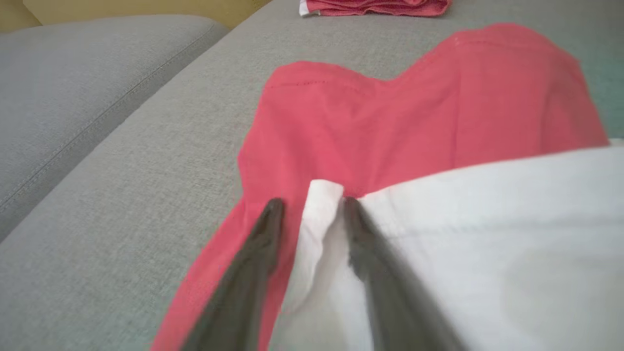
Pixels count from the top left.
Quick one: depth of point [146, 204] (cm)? 13.6 cm, roughly.
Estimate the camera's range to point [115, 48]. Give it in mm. 385 mm, roughly.
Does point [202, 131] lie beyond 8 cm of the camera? Yes.
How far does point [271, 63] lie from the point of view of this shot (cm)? Looks like 21.2 cm.
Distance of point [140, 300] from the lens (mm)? 103 mm or so.
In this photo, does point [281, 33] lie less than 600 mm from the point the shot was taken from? Yes.
